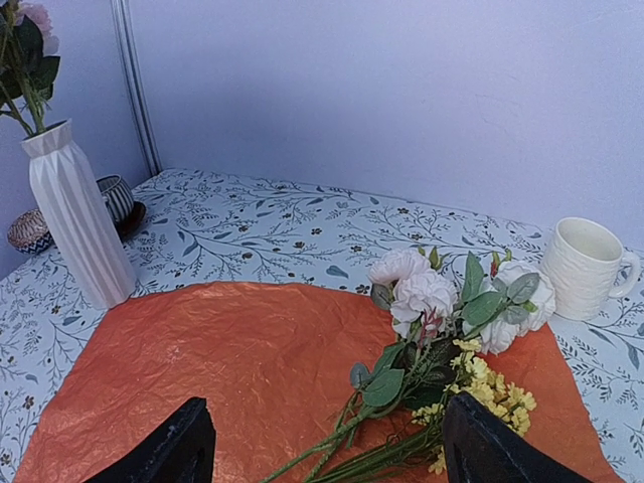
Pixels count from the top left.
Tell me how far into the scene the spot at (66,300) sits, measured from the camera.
~0.405 metres.
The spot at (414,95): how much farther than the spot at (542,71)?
~0.109 metres.
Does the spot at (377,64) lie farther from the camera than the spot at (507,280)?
Yes.
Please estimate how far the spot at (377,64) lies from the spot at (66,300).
~0.584 metres.
